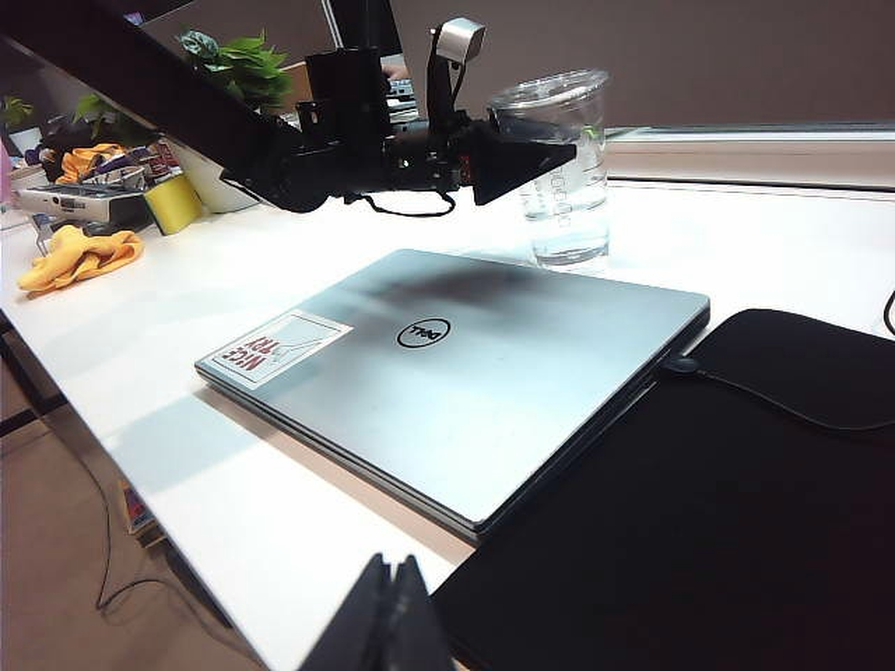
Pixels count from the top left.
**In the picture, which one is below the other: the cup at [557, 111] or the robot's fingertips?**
the robot's fingertips

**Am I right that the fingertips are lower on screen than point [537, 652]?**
no

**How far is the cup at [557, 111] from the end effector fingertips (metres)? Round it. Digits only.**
0.43

